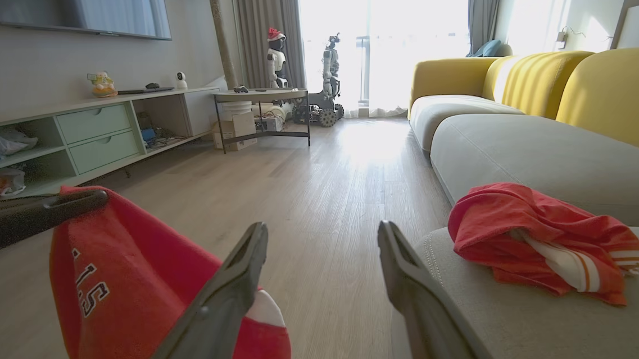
Compared to the yellow-backed sofa at (x=624, y=90), how much farther from the lens is the TV cabinet at (x=85, y=134)? Report lengths in metres. 0.4
What's the depth to the small table at (x=262, y=95)? Report lengths in metres. 2.2
What's the camera's distance to the point at (x=99, y=0)? Report lengths in metres. 1.8
